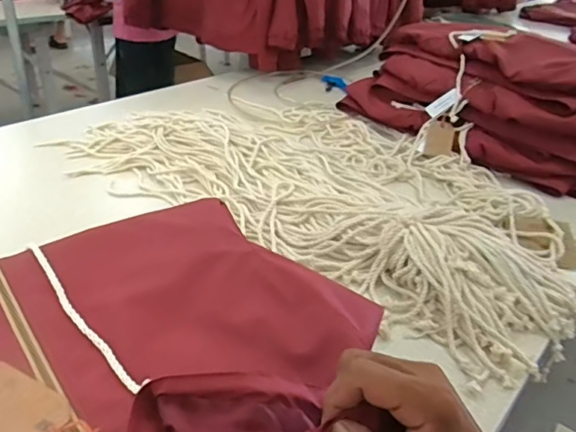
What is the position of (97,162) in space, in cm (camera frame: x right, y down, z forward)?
(-40.0, -11.2, 105.9)

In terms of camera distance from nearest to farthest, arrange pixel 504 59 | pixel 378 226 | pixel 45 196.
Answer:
pixel 378 226 → pixel 45 196 → pixel 504 59

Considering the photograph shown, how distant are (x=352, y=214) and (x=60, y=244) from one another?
482mm

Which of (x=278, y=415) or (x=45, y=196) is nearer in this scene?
(x=278, y=415)

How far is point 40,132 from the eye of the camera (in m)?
1.52

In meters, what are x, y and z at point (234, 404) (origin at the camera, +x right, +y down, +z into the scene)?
(-0.041, 0.143, 0.385)

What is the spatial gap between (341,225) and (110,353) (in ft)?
1.54

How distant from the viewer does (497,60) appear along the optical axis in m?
1.19

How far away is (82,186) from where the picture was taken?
0.98 meters

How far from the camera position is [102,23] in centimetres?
249.5

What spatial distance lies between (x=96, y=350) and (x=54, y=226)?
479mm

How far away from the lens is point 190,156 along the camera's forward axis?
3.488 feet

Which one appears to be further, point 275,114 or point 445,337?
point 275,114

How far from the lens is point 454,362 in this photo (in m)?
0.65

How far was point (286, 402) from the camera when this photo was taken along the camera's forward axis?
0.40 m

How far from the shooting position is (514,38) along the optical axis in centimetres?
125.2

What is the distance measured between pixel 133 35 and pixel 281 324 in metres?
2.23

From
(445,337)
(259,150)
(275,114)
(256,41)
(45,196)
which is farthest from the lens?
(256,41)

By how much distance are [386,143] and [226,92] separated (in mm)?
523

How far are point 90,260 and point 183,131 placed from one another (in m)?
0.61

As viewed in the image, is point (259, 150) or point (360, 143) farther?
point (360, 143)

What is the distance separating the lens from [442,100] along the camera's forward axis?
4.057 feet

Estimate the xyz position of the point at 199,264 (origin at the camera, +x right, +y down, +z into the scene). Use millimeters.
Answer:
(-94, 52, 539)
